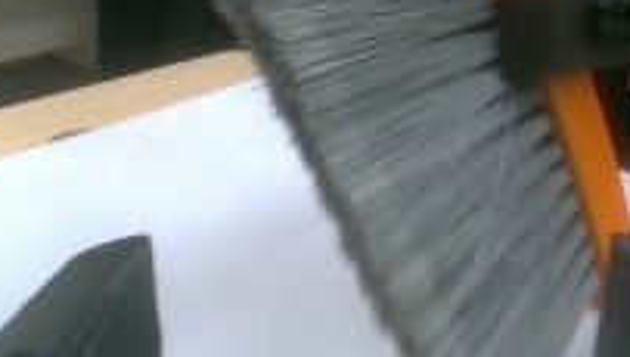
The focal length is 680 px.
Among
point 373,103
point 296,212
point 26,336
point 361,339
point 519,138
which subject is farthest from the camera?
point 296,212

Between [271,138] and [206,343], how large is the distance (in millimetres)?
208

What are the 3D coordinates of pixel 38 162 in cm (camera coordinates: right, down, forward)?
(-16.5, -0.9, 40.2)

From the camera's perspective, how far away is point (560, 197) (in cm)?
16.9

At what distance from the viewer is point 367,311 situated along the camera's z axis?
1.056 feet

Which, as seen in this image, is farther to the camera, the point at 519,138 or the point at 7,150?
the point at 7,150

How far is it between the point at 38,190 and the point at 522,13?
0.301 metres

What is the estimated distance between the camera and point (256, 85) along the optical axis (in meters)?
0.547

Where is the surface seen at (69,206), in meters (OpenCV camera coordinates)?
(-0.133, 0.016, 0.366)

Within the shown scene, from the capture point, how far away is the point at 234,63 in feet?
2.101

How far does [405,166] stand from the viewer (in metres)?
0.138

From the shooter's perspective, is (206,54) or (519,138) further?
(206,54)

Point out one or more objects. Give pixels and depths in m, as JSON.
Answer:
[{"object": "bristles", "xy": [432, 221], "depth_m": 0.141}]

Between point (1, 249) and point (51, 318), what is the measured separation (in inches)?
11.17

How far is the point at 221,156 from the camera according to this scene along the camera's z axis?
1.436 feet

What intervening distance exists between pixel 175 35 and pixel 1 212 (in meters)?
1.237

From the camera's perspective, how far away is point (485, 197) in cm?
15.2

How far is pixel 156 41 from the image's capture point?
155.5 cm
